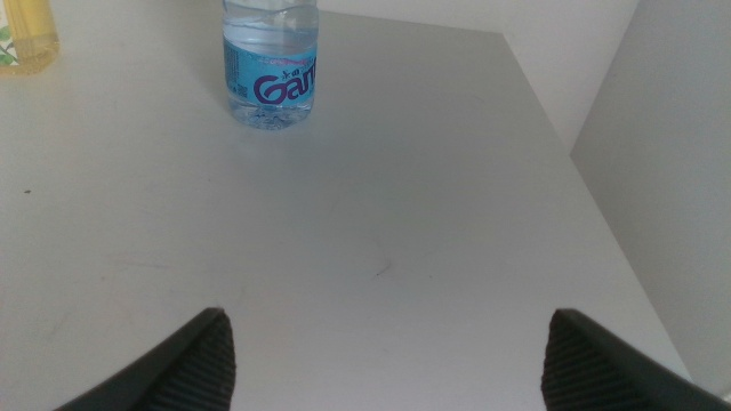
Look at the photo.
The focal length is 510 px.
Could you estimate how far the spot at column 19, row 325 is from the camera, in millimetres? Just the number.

237

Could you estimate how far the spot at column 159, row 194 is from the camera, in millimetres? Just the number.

321

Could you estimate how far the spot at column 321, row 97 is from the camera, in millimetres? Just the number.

446

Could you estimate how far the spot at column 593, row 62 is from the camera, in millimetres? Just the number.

641

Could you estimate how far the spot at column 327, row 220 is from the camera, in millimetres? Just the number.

321

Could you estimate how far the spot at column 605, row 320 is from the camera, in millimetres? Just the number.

285

